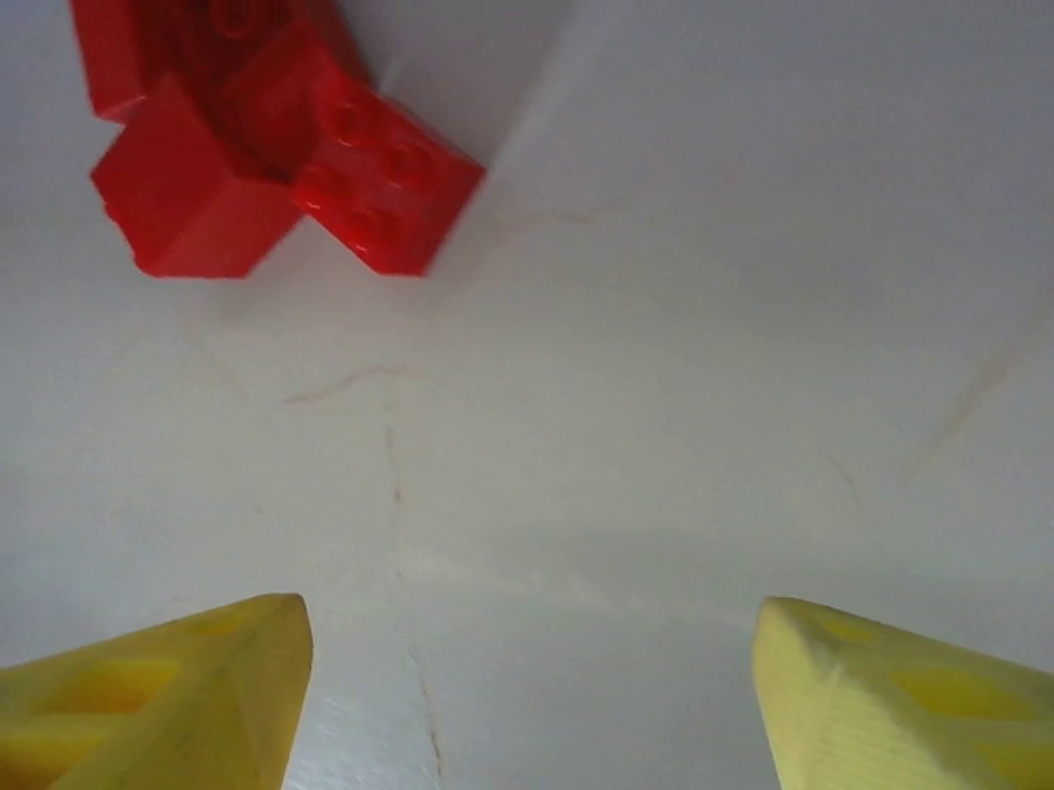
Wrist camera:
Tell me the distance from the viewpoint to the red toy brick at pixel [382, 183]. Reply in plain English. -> Around 14.0 centimeters.
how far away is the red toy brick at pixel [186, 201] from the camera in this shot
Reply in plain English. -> Estimated at 15.0 centimeters.
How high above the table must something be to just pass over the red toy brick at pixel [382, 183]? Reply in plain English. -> It reaches 2.4 centimeters.
